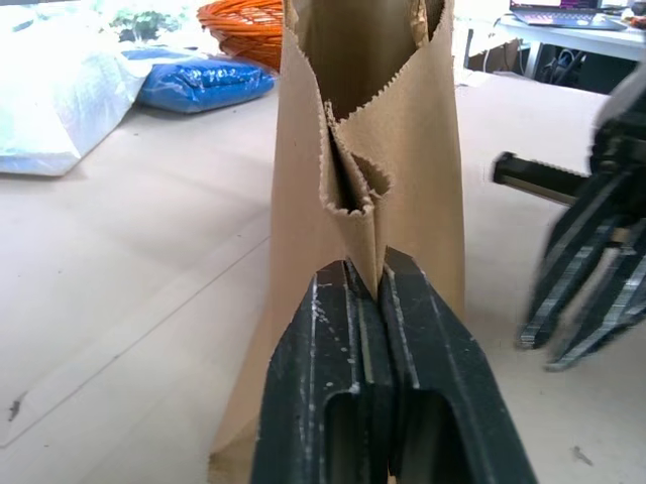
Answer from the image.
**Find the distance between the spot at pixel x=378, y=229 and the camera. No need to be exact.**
7 cm

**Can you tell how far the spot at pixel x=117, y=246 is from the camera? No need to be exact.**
26 cm

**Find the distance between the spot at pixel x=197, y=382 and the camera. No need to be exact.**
19 cm

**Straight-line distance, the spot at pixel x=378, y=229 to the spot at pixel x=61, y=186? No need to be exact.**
34 cm

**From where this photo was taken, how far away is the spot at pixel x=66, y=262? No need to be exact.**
25 cm

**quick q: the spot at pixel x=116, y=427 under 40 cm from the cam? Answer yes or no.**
yes

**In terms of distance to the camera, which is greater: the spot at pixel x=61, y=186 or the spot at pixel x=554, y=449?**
the spot at pixel x=61, y=186

